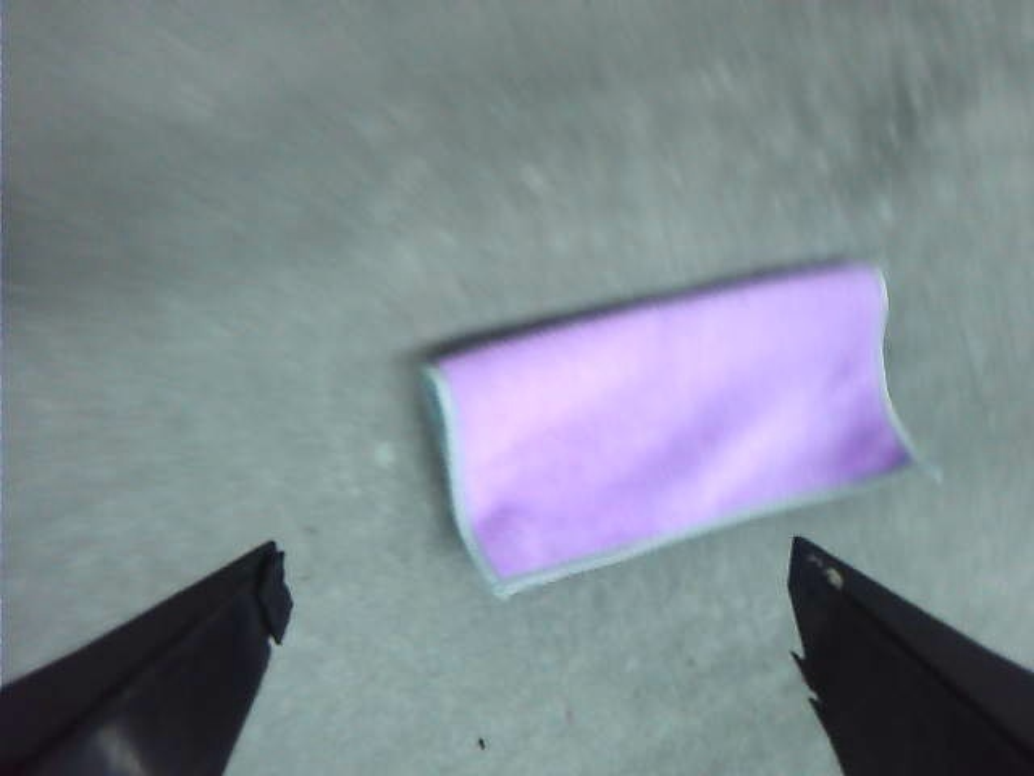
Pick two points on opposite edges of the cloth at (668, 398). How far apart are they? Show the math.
Actual size: about 12.1 cm
Edges: (641, 304), (707, 529)
Size in pixels = sqrt((707 - 641)^2 + (529 - 304)^2) = 234 px
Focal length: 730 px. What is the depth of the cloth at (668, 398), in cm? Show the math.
Distance from the camera = focal length * actual size / size in pixels = 730 * 12.1 / 234 = 37.7 cm
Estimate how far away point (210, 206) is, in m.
0.301
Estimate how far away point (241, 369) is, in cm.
30.4
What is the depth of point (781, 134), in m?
0.401
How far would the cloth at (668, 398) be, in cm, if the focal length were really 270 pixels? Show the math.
Distance from the camera = focal length * actual size / size in pixels = 270 * 12.1 / 234 = 14.0 cm
